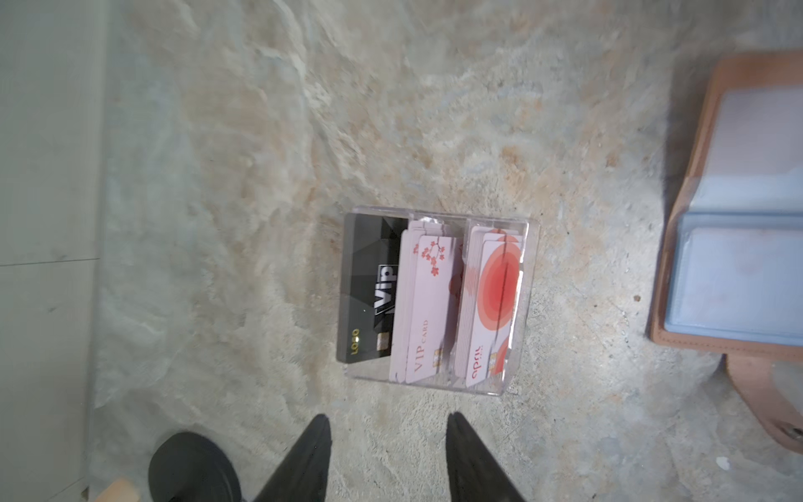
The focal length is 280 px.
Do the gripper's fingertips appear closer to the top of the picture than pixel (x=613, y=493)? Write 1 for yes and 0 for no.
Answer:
1
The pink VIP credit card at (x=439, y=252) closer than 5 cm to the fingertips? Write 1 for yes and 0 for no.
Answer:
0
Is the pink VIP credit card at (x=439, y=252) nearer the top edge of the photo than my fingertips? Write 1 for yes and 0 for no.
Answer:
1
